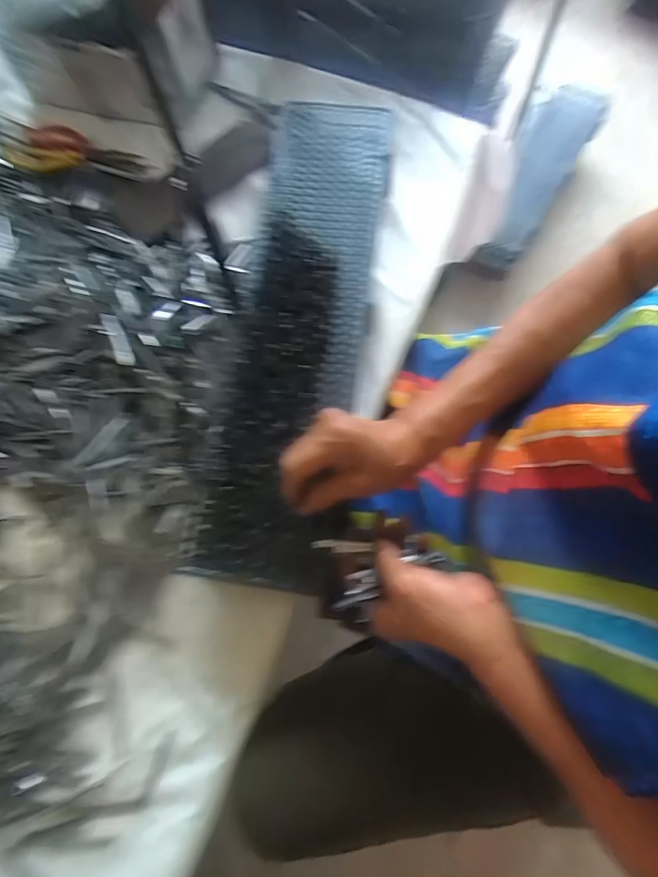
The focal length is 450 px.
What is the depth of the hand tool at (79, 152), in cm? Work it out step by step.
Edges: (4, 156), (149, 165)
Real span parallel to the image plane ≈ 21.7 cm
Span in the image = √((149 - 4)² + (165 - 156)²) = 145 px
Distance from the camera = focal length · real span / span in the image = 450 · 21.7 / 145 = 67.3 cm
